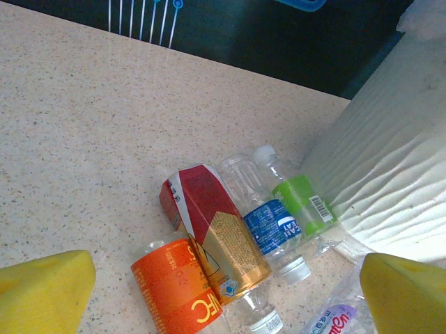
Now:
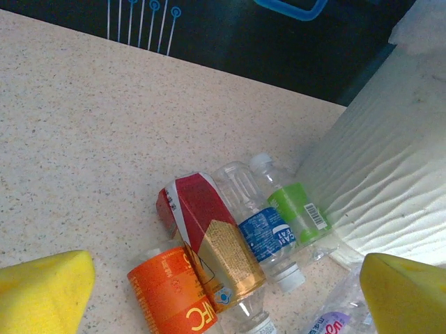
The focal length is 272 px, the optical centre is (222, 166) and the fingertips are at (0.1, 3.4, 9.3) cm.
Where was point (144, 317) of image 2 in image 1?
[148, 310]
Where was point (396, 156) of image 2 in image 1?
[404, 146]
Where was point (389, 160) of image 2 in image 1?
[396, 150]
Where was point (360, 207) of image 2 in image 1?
[367, 199]
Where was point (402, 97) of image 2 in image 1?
[411, 85]
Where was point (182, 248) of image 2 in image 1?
[186, 240]
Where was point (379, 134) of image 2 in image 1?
[386, 124]
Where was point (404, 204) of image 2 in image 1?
[413, 195]
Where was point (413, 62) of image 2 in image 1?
[423, 48]
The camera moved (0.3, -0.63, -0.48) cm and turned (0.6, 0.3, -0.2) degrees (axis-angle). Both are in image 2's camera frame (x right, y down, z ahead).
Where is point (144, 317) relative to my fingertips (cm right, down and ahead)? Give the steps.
Match in image 1: (148, 310)
Lens distortion: small
With the camera's turn undone = (148, 310) rotated by (-0.6, -0.3, 0.2) degrees = (146, 314)
Disparity in y = 314 − 317 = -3 px, too small to triangulate
Estimated depth ≈ 26.7 cm
Right of the camera ≈ -7.8 cm
Down from the camera ≈ 15.0 cm
From the fingertips = (right, down, depth) − fingertips = (-7.8, 15.0, 26.7) − (0.1, 3.4, 9.3) = (-7.9, 11.6, 17.4) cm
Between the fingers? no
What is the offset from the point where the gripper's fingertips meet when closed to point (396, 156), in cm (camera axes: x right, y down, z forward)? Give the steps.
Match in image 1: (404, 146)
Lens distortion: small
With the camera's turn undone = (404, 146) rotated by (-0.6, -0.3, 0.2) degrees = (402, 150)
Disparity in x = 402 − 396 = 6 px, too small to triangulate
Estimated depth ≈ 25.7 cm
Right of the camera ≈ 16.6 cm
Down from the camera ≈ -0.9 cm
From the fingertips = (right, down, depth) − fingertips = (16.6, -0.9, 25.7) − (0.1, 3.4, 9.3) = (16.5, -4.3, 16.4) cm
Between the fingers? no
